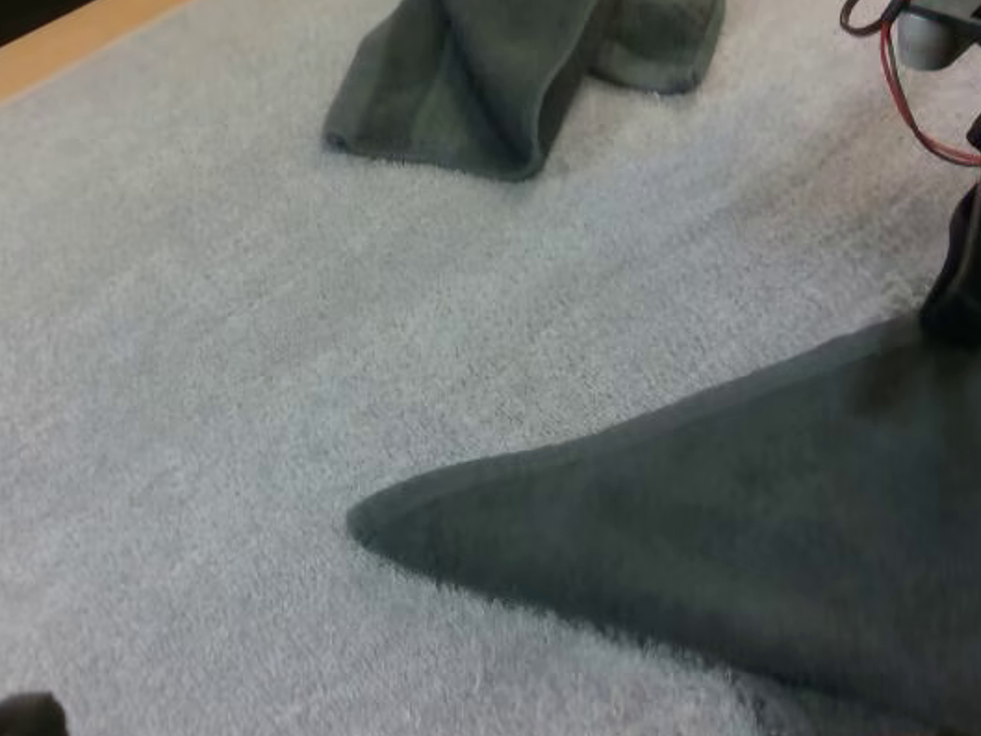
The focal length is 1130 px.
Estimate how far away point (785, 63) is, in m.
0.563
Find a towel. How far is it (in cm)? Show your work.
Position in the image: (468, 76)
Edge pixels: (349, 70), (705, 70)
Apparent size = 705 - 349 = 356 px
Physical size: about 17.5 cm
Depth = focal length * physical size / apparent size = 1130 * 17.5 / 356 = 55.5 cm
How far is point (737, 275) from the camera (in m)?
0.488
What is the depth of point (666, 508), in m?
0.425
